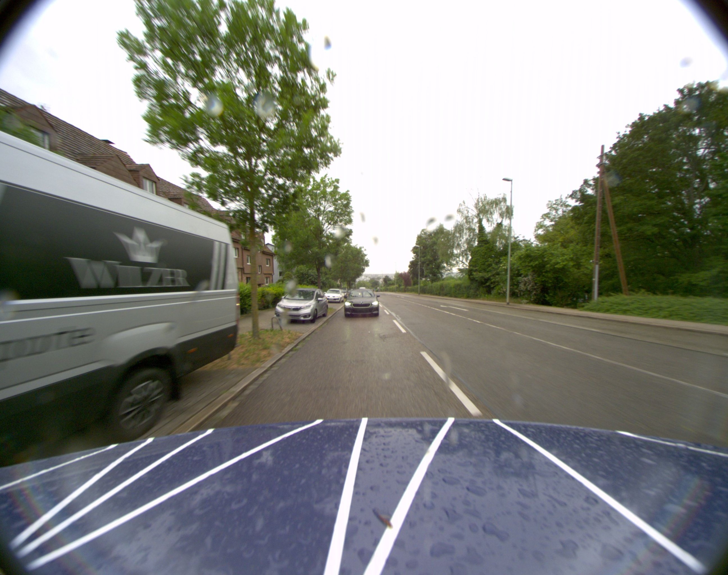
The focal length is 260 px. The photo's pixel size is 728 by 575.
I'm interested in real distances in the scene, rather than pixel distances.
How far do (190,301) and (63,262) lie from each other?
1.43 meters

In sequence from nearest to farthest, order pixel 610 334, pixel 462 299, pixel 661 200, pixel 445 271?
pixel 610 334 → pixel 661 200 → pixel 462 299 → pixel 445 271

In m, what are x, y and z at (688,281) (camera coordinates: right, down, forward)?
(19.74, -0.56, 15.60)

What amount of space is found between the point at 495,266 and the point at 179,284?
98.9 feet

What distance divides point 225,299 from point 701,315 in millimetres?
16566

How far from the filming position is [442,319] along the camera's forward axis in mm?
12690

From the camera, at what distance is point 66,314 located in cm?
197

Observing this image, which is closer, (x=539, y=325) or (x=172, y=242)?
(x=172, y=242)

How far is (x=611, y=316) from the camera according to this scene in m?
13.3

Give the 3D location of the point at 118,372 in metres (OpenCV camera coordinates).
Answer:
(-2.26, 0.75, 2.34)

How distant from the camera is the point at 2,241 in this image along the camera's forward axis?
5.42 ft

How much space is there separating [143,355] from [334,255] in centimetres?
1331

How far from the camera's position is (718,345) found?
284 inches

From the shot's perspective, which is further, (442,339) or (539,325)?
(539,325)

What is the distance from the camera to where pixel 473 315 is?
1453cm

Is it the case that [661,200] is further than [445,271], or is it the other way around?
[445,271]

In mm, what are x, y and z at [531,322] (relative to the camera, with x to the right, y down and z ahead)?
(7646, 1489, 11749)

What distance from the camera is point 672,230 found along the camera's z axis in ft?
55.0

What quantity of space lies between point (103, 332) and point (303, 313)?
333 inches

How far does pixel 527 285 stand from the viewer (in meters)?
21.9

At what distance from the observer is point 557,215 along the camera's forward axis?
30723 millimetres

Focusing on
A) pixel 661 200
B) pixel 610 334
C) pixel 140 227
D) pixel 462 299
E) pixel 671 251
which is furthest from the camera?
pixel 462 299

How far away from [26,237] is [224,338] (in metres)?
2.69
